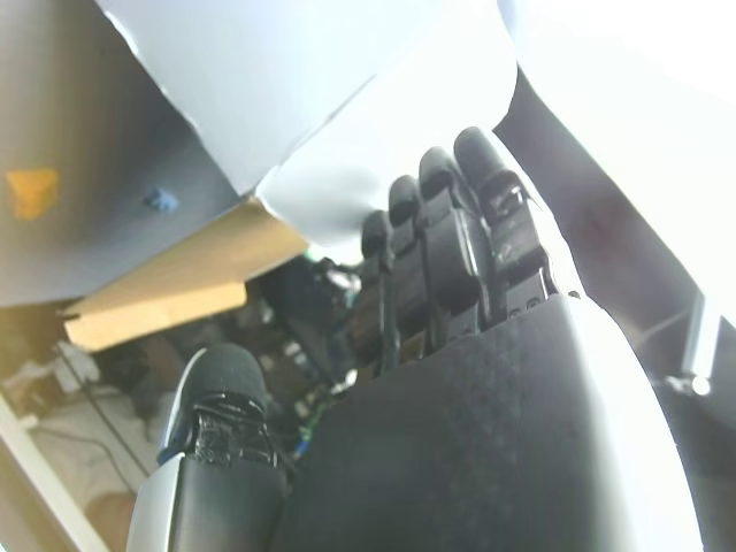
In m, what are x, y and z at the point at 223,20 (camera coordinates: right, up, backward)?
(-0.070, 0.113, -0.154)

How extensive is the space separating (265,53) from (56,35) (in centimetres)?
17.0

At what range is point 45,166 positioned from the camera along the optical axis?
0.282 m

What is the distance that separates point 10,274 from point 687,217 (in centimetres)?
67.6

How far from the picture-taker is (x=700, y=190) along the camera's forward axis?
1.184 feet

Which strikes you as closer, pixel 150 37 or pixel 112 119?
pixel 150 37

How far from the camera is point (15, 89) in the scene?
8.79 inches

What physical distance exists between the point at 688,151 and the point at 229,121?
0.389 metres

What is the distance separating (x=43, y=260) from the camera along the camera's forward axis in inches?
14.34

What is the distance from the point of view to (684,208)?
1.280 ft

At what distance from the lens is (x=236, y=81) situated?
0.155 m

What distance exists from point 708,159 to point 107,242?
60.1 cm

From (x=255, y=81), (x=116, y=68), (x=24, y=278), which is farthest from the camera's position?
(x=24, y=278)

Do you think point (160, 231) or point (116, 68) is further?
point (160, 231)

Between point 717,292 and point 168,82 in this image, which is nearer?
point 168,82

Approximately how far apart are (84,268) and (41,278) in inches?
1.64

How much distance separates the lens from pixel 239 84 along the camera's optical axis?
155 mm

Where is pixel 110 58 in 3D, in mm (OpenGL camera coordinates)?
(-189, 158, -247)

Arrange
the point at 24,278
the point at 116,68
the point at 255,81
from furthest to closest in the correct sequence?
the point at 24,278 > the point at 116,68 > the point at 255,81

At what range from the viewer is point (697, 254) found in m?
0.416

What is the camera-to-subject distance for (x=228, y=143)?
0.160 metres

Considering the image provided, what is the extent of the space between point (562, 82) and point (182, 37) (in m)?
0.381

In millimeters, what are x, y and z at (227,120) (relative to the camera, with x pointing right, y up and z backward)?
(-70, 73, -159)
